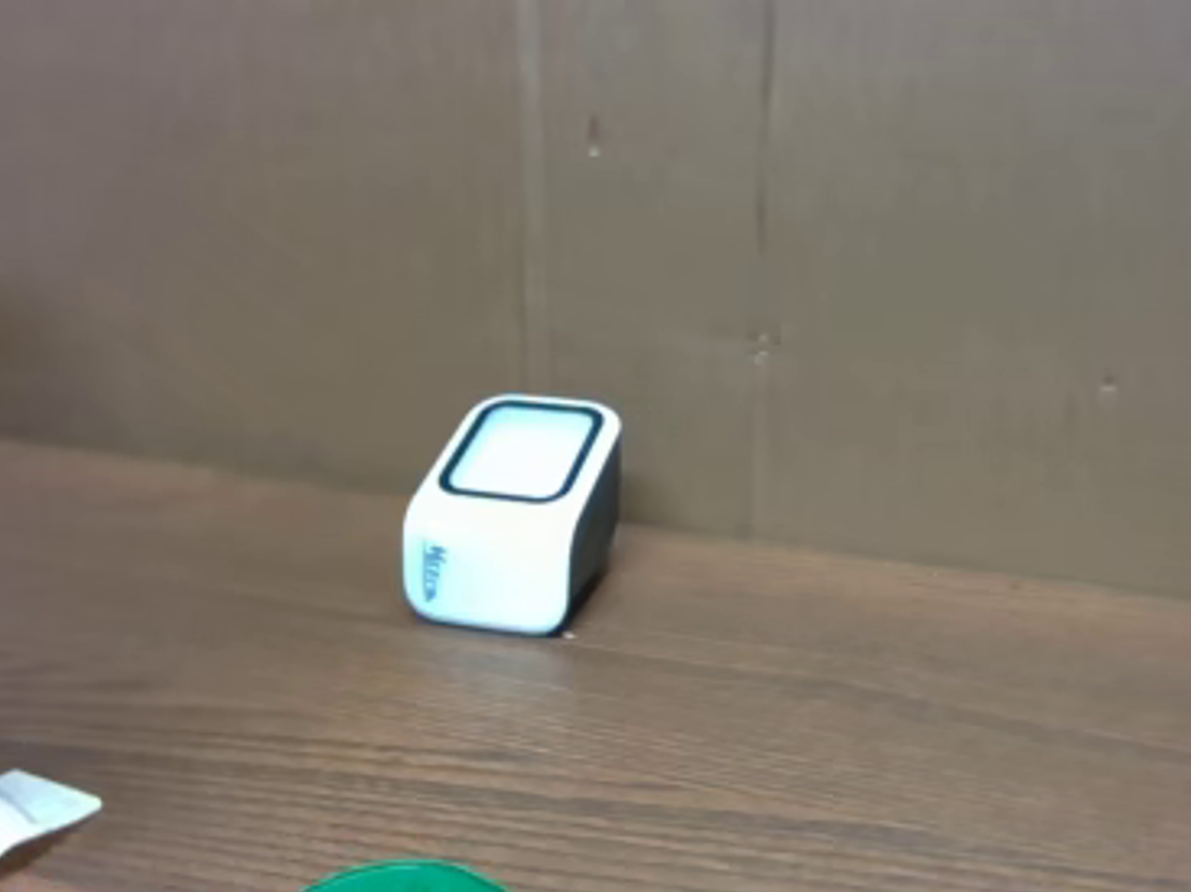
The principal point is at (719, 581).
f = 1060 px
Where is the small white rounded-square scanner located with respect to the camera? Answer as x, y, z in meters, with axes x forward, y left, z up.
(0.525, 0.101, 0.038)

